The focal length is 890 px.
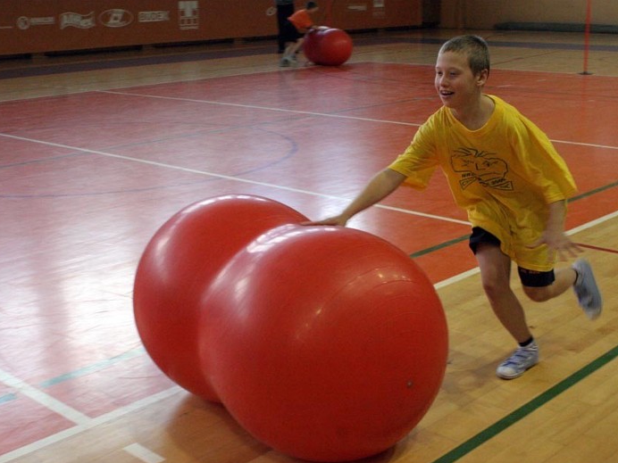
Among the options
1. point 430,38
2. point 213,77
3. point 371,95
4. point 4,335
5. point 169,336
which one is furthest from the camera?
point 430,38

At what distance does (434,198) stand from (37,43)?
14.7 m

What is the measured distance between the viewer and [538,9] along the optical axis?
27182mm

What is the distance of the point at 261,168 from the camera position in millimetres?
9037

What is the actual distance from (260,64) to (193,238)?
15.8 metres

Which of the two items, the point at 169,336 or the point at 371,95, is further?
the point at 371,95

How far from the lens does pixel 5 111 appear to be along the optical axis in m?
13.2

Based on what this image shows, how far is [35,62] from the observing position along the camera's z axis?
19.9 m

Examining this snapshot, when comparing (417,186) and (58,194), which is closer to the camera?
(417,186)

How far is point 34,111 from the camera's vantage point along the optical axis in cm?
1307

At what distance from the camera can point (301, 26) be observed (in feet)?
59.7

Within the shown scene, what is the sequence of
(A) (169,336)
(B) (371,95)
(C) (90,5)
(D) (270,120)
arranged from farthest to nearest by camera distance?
(C) (90,5), (B) (371,95), (D) (270,120), (A) (169,336)

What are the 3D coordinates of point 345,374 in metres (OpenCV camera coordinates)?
(0.13, 0.50, 3.09)

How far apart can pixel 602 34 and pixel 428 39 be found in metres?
4.98

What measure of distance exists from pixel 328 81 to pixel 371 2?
38.1 feet

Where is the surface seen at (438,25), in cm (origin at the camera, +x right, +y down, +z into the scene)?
(432, -691, 2986)

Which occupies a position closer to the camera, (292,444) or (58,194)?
(292,444)

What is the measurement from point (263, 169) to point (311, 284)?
5.88 metres

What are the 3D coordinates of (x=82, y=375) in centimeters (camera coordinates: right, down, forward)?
(-110, 70, 429)

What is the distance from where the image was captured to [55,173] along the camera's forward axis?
9.02 m

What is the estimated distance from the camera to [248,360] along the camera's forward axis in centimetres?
317

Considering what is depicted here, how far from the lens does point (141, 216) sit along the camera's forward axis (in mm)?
7232

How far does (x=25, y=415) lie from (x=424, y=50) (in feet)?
62.8
